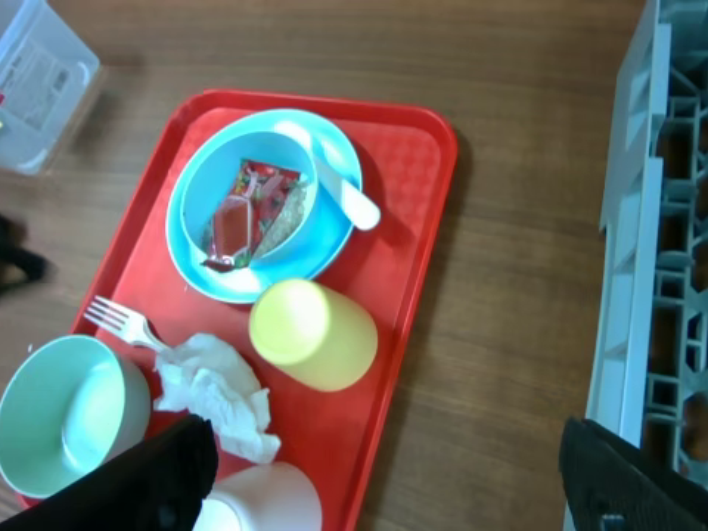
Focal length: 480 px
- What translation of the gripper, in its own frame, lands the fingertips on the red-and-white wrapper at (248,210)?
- 10.9 cm to the left, 4.4 cm down, 27.9 cm forward
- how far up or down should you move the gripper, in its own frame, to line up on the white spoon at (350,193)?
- 3.6 cm down
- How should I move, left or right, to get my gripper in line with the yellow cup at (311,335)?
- left
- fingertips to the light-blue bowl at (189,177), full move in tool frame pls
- 18.3 cm to the left, 3.8 cm down, 35.5 cm forward
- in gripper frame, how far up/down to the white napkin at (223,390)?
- 13.3 cm down
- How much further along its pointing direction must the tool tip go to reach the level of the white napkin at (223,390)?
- around 17.7 cm
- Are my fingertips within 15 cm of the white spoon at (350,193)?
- no
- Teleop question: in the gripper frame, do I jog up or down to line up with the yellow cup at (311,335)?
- down
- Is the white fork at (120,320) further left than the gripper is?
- yes
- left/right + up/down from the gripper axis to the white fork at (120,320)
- 24.1 cm to the left, 15.1 cm down
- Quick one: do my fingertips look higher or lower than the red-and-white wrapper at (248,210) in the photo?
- lower
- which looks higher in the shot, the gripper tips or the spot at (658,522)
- the gripper tips
